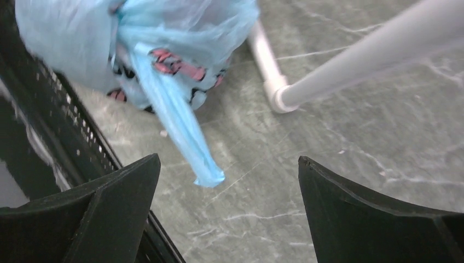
Q: How far do I need to slide sideways to line up with the bag located at (166,39)? In cm, please.
A: Just about 6.1 centimetres to the left.
Q: my fingertips and the white pipe located at (424,31), less than 5.6 centimetres apart?
A: no
Q: What's the forward offset of the bag located at (166,39) from the fingertips along the tool axis? In cm, please.
A: The bag located at (166,39): 12.9 centimetres.
